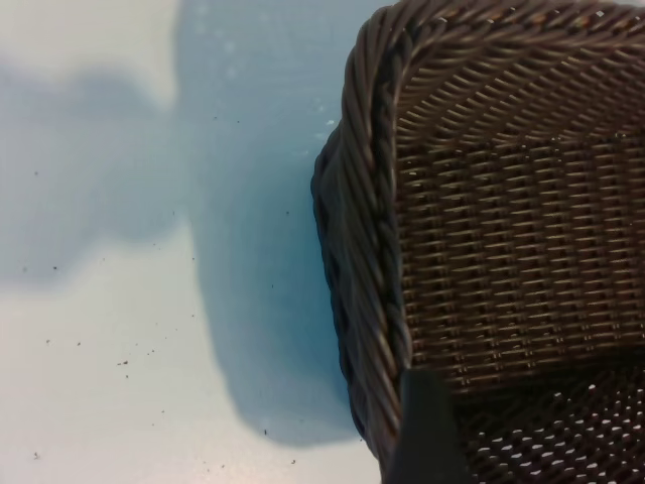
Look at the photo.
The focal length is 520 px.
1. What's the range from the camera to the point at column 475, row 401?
I'd estimate 6.4 in.
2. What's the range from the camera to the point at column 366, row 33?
I'd estimate 4.5 in.
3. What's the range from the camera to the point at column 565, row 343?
I'd estimate 6.8 in.
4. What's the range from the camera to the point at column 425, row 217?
I'd estimate 6.5 in.
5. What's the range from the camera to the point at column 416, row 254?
I'd estimate 6.4 in.
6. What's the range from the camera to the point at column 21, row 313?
I'd estimate 5.2 in.
